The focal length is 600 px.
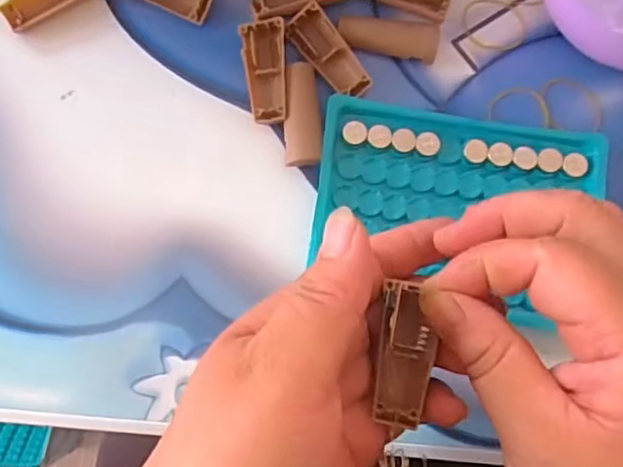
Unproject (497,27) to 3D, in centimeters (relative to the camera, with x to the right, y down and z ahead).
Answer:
(9.4, -10.4, 30.6)

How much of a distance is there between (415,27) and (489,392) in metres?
0.181

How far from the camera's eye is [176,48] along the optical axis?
29.4 centimetres

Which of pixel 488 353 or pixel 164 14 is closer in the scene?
pixel 488 353

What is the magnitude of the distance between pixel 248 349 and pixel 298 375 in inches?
0.65

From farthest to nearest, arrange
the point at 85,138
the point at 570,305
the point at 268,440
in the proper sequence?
the point at 85,138
the point at 570,305
the point at 268,440

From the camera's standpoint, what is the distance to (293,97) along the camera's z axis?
283mm

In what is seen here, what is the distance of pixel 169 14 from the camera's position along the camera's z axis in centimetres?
29.3

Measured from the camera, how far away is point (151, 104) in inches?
11.42

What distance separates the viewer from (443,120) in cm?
29.1

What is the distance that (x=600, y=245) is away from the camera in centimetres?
19.0

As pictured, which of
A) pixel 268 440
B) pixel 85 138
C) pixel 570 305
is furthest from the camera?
pixel 85 138

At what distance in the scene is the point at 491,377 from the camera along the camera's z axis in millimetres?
191

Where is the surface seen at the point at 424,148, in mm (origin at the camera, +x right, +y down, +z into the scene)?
(53, -40, 285)

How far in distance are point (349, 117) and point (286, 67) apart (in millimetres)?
38

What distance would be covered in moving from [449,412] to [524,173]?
5.09 inches

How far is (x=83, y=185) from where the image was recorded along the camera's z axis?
0.912 feet

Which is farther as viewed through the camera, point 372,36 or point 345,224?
point 372,36

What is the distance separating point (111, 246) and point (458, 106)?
179 mm

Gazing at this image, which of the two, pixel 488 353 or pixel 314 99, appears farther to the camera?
pixel 314 99

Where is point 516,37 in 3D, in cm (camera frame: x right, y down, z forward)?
(10.3, -9.9, 30.5)

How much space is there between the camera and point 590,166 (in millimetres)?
287

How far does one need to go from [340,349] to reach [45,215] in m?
0.170
